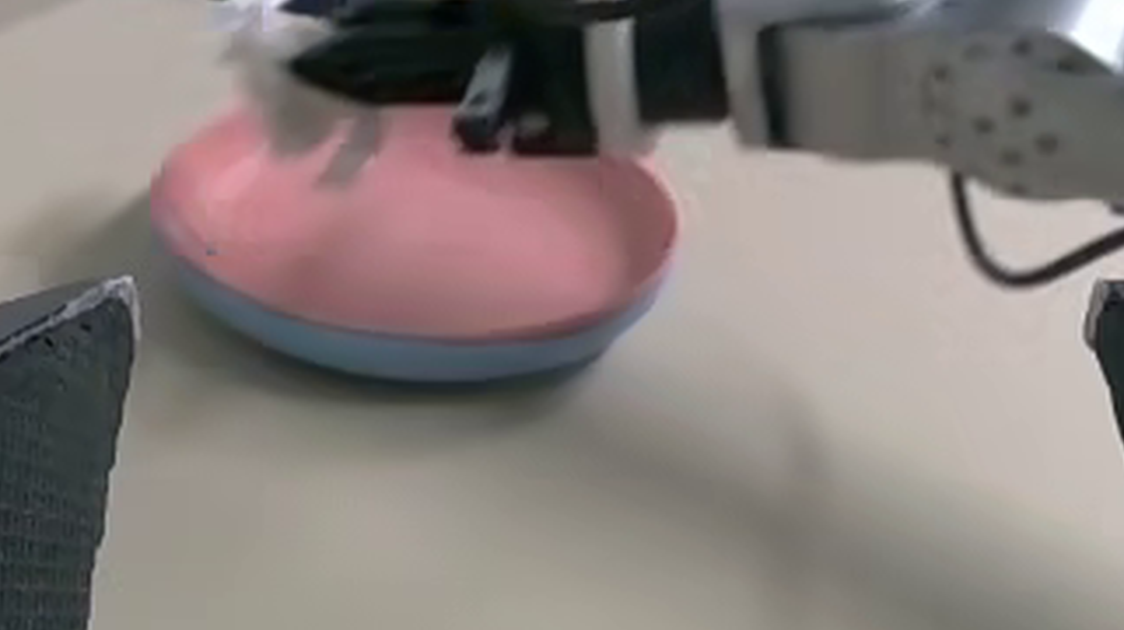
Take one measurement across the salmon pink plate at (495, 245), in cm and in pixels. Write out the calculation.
True size ≈ 17.9 cm
Opposite edges: (166, 245), (674, 245)
Apparent size = 674 - 166 = 508 px
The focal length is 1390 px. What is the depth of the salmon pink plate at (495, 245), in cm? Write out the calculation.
Distance from the camera = focal length × true size / apparent size = 1390 × 17.9 / 508 = 49.0 cm
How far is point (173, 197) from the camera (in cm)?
48.0
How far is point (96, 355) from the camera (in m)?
0.094
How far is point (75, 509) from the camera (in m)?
0.089
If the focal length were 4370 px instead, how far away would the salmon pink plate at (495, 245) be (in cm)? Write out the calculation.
Distance from the camera = focal length × true size / apparent size = 4370 × 17.9 / 508 = 154.0 cm
